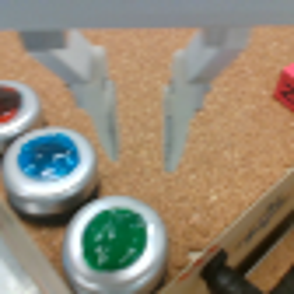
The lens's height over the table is 25 cm.
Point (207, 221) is 0 cm above the table.
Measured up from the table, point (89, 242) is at 4 cm.
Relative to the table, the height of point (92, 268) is 4 cm.
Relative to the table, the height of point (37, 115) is 3 cm.
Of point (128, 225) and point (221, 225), point (128, 225) is higher.
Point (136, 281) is 3 cm above the table.
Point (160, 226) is 3 cm above the table.
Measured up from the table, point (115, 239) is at 4 cm.
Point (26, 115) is 4 cm above the table.
